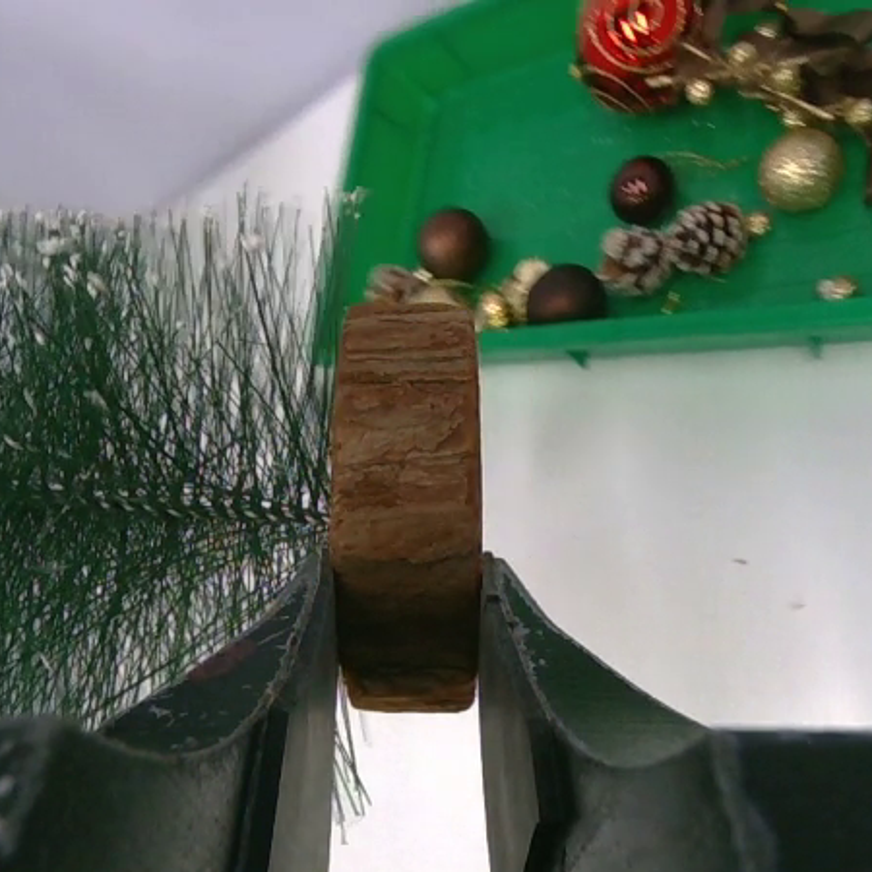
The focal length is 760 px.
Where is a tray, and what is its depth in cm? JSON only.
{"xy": [477, 121], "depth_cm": 54.3}
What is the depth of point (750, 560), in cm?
36.7
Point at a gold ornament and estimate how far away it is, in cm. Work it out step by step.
Position in the image: (805, 163)
Edge pixels: (801, 128), (801, 210)
Size in the image = 210 - 128 = 82 px
Physical size ≈ 3.8 cm
Distance = focal length * physical size / size in the image = 760 * 3.8 / 82 = 35.2 cm
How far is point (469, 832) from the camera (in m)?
0.43
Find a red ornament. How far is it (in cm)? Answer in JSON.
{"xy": [626, 37], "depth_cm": 39.7}
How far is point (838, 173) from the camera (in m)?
0.36
